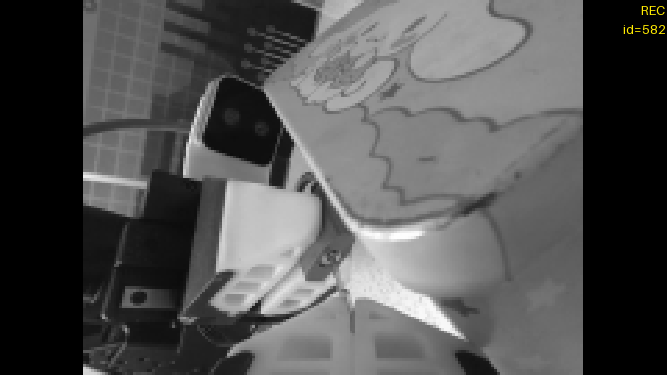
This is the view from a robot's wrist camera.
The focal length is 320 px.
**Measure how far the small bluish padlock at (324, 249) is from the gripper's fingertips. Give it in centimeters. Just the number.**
2.4

